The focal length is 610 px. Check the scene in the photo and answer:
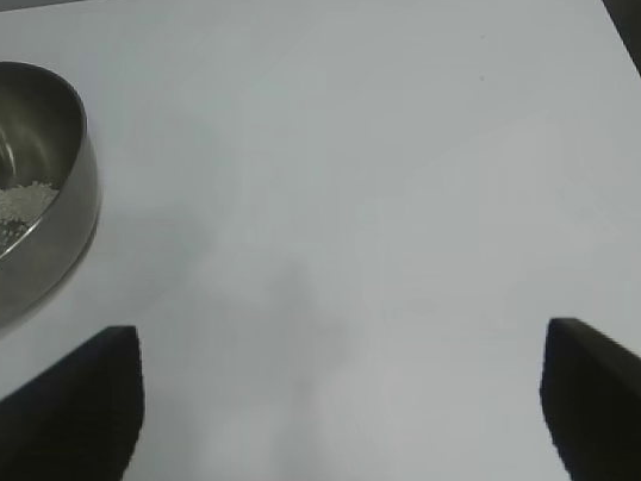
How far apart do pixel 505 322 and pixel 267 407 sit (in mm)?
148

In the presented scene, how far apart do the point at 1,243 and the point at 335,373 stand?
274 millimetres

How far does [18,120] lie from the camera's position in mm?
477

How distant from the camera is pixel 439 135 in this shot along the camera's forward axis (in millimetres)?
462

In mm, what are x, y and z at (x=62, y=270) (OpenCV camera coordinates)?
(-168, 20, 406)

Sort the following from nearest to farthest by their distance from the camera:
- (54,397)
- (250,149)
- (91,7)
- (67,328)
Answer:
(54,397) < (67,328) < (250,149) < (91,7)

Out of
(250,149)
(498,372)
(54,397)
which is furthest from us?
(250,149)

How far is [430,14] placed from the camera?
550mm

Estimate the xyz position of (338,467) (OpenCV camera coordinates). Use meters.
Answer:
(0.010, 0.119, 0.329)

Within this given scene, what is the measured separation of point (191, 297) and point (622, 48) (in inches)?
15.33

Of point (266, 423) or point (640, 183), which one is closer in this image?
point (266, 423)

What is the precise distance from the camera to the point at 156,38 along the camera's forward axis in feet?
1.93

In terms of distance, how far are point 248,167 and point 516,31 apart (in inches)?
10.27

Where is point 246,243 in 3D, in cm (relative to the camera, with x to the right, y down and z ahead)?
(-5.2, 0.2, 42.8)

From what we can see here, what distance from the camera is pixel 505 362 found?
35.0 cm

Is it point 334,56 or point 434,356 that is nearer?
point 434,356

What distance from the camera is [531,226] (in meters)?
0.40

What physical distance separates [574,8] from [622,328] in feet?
1.01

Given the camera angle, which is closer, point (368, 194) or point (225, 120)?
point (368, 194)

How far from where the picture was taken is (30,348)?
1.320ft

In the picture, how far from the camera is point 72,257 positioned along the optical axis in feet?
1.34

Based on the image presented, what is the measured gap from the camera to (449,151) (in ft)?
1.48

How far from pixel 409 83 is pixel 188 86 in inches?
7.65
